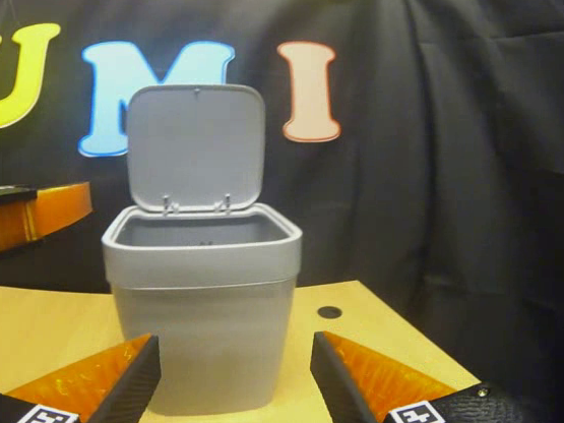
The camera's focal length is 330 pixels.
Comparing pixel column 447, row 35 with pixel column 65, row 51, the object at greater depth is pixel column 447, row 35.
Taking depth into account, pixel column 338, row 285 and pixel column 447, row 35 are 859 millimetres apart.
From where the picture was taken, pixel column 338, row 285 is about 781 millimetres away.
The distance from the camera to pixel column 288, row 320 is 321 millimetres.
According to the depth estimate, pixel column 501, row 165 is 681 millimetres from the camera.
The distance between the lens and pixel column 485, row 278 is 729 millimetres.
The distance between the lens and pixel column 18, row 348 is 359 millimetres.
